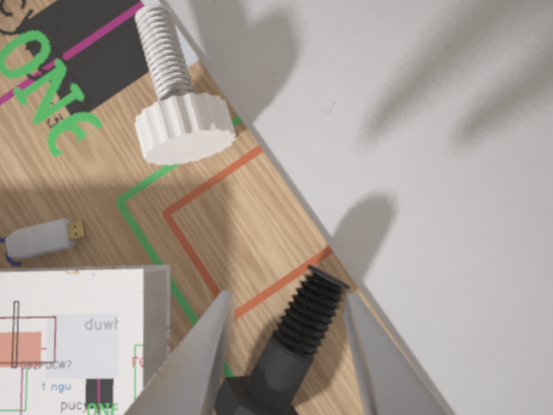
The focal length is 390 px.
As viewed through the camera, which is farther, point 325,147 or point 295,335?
point 325,147

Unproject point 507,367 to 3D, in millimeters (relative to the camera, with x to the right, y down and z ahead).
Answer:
(99, 69, 166)

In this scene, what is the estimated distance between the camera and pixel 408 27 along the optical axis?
0.182 m

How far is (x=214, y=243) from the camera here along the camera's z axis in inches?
6.91

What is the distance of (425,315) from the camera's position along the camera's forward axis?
170 millimetres

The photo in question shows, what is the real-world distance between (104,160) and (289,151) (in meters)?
0.087

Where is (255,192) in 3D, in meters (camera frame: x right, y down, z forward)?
(-0.010, -0.007, 0.177)

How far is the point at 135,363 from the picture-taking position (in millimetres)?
142

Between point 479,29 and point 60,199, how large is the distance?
21.1cm

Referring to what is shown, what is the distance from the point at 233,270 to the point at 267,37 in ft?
0.365

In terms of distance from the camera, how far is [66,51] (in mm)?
188

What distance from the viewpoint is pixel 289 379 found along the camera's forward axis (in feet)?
0.473

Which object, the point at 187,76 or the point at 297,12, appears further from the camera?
the point at 297,12

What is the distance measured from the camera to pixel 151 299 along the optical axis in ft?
0.512

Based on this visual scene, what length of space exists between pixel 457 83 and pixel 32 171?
20.3cm

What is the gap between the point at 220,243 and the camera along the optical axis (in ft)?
0.575

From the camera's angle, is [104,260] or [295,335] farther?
[104,260]
